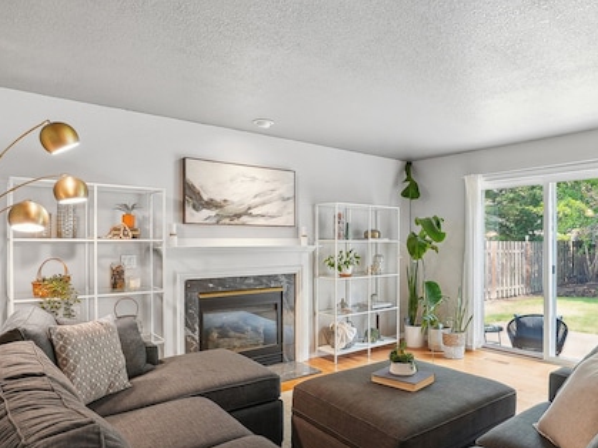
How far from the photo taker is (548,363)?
4326 millimetres

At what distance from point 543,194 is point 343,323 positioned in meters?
2.70

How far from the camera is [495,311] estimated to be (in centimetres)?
500

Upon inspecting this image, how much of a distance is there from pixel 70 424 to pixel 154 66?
248cm

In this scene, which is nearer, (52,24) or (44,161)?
(52,24)

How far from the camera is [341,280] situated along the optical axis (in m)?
5.22

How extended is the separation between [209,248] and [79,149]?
4.21 ft

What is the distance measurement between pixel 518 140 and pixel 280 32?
333cm

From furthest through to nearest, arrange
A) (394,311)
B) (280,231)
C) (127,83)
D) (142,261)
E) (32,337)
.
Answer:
(394,311)
(280,231)
(142,261)
(127,83)
(32,337)

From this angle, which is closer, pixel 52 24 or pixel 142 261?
pixel 52 24

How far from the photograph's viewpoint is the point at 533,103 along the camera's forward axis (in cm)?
330

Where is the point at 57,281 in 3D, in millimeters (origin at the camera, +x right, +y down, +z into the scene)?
(-1698, 426, 3373)

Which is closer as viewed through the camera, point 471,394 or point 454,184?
point 471,394

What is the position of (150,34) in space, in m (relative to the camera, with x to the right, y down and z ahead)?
(-0.78, -1.01, 2.54)

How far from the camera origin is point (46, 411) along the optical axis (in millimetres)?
1100

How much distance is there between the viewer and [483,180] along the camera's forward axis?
5.06 metres

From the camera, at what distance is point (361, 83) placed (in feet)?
10.0

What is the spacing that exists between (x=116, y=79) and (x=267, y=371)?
87.8 inches

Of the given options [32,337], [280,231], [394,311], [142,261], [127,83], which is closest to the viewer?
[32,337]

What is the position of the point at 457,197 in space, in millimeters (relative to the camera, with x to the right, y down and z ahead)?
(2049, -340, 5358)

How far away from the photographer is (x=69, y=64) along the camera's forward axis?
3.02m

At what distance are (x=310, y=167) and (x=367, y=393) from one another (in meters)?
3.15

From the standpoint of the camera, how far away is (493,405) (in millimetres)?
2182
